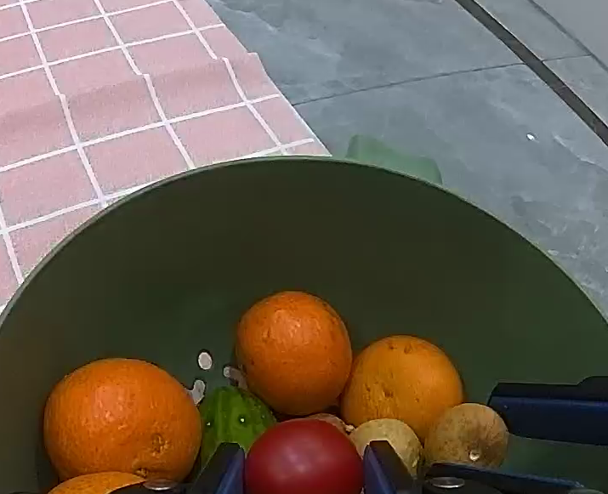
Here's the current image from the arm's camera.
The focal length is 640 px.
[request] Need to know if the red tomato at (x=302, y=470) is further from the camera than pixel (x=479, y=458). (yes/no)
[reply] No
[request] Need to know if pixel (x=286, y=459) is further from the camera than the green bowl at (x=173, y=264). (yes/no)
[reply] No
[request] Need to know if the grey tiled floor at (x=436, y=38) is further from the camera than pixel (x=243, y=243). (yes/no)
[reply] Yes
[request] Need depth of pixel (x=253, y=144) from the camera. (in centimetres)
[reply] 31.7 cm
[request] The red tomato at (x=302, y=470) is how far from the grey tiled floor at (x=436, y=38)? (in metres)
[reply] 1.183 m
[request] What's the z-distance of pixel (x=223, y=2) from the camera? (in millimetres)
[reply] 1134 mm
